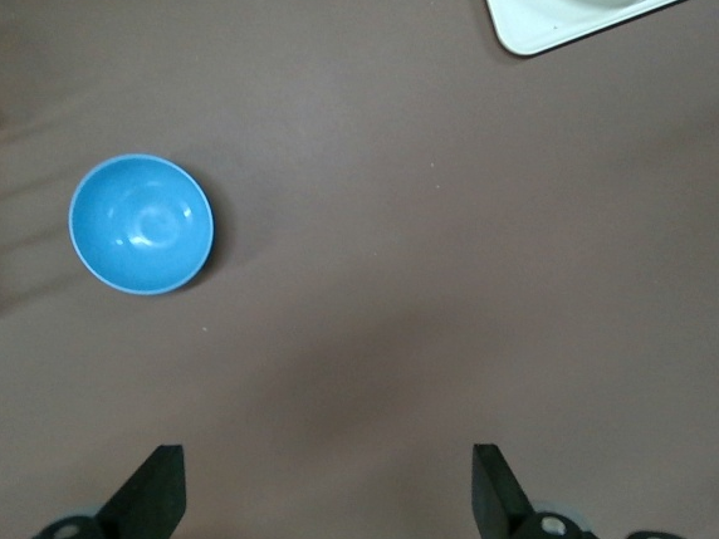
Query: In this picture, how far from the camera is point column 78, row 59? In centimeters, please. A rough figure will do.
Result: Around 49cm.
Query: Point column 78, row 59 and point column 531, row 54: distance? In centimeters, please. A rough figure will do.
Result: My estimate is 48cm.
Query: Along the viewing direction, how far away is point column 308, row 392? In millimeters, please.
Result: Approximately 561mm.
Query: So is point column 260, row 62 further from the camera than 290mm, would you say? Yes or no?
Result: yes
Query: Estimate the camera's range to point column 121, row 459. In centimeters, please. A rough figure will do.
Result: Point column 121, row 459 sits about 55cm away.
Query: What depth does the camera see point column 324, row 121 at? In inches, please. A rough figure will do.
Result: About 21in from the camera.
